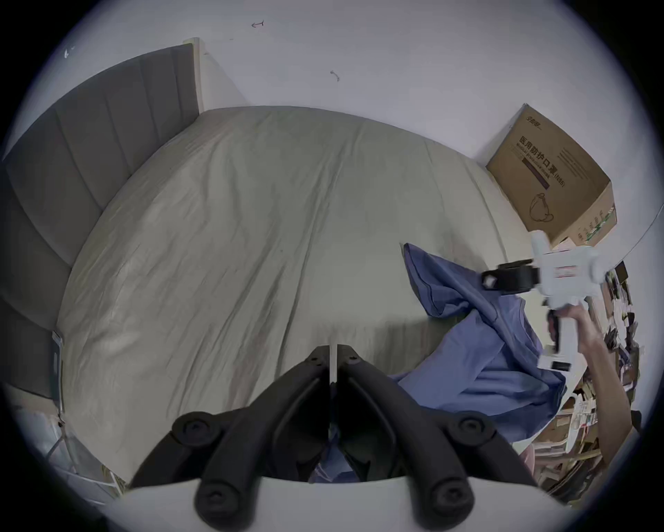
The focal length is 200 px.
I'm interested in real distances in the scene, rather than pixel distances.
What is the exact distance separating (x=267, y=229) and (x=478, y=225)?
0.519m

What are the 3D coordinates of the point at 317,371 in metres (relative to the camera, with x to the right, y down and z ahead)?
(-0.007, 0.047, 0.081)

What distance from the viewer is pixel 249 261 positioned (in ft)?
0.851

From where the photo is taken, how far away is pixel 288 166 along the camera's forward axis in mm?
386

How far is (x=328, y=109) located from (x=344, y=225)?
2.262ft

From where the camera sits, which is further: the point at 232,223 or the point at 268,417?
the point at 232,223

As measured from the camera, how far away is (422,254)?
1.018 ft

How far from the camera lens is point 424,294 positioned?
0.927ft

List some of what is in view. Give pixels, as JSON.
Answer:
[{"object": "cardboard box", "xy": [553, 180]}]

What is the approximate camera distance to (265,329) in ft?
0.721

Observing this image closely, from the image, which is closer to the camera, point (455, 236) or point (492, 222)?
point (455, 236)

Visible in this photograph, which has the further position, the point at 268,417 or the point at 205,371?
the point at 205,371

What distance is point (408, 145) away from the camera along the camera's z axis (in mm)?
601

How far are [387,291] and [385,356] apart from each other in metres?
0.094

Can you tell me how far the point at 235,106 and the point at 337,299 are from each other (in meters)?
0.927

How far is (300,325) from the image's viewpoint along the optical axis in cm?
23.2

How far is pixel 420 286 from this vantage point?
11.36 inches

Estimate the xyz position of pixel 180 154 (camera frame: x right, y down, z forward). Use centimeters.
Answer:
(-41.3, -30.6, 37.3)
